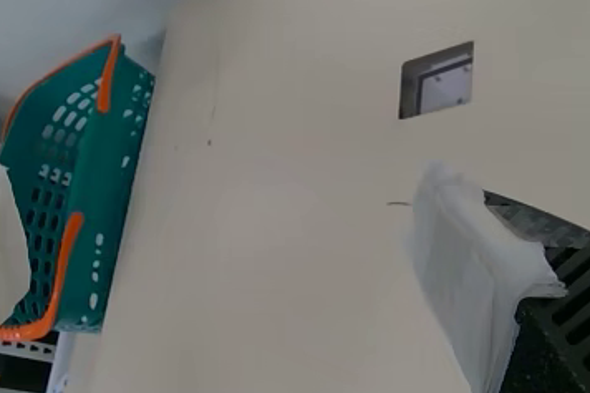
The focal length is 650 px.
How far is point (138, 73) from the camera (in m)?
0.806
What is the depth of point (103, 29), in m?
0.989
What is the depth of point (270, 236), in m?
0.563
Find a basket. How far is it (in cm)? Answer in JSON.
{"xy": [85, 171], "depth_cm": 72.0}
